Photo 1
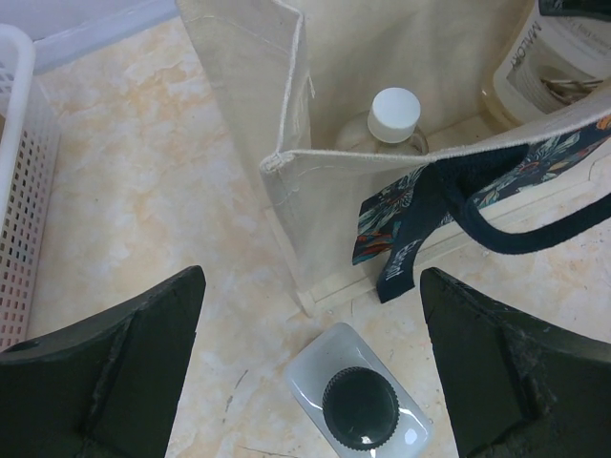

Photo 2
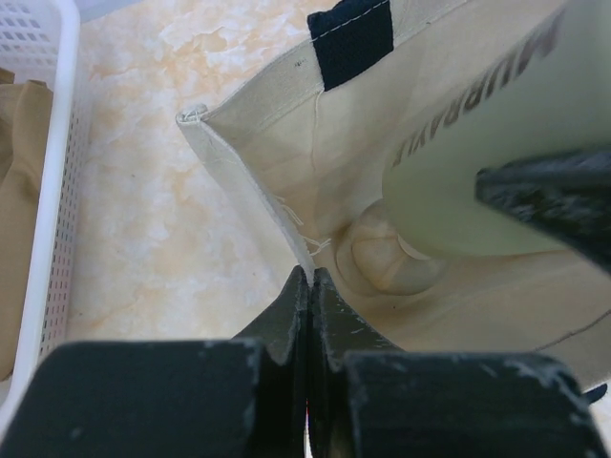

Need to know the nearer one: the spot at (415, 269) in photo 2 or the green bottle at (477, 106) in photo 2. The green bottle at (477, 106) in photo 2.
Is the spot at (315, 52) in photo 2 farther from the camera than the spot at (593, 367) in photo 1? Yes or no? Yes.
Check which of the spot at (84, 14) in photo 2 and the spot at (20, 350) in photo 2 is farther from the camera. The spot at (84, 14) in photo 2.
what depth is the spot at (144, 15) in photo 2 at 41.1 centimetres.
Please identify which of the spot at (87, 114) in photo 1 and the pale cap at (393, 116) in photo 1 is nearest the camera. The pale cap at (393, 116) in photo 1.
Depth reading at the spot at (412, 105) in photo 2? 21.2 centimetres.
